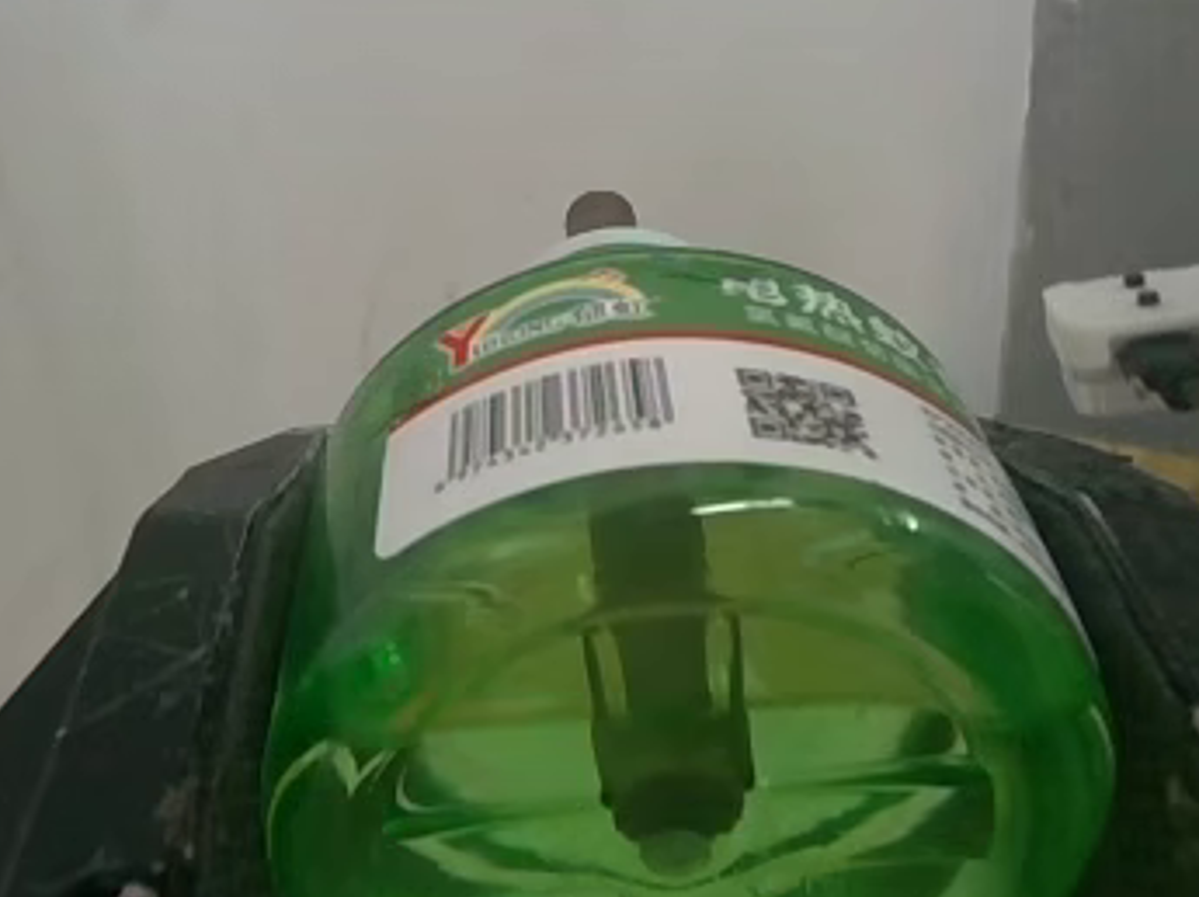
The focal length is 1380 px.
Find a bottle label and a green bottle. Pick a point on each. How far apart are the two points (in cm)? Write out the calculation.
Bottle label: at (780, 373), depth ≈ 7.1 cm
Green bottle: at (686, 749), depth ≈ 7.0 cm
Gap in the image plane ≈ 2.0 cm
Depth gap = 7.1 − 7.0 = 0.1 cm
Total distance = √(gap in the image plane² + depth gap²) = √(2.0² + 0.1²) = 2.0 cm
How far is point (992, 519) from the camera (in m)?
0.068
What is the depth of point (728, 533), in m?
0.064
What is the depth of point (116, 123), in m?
0.216
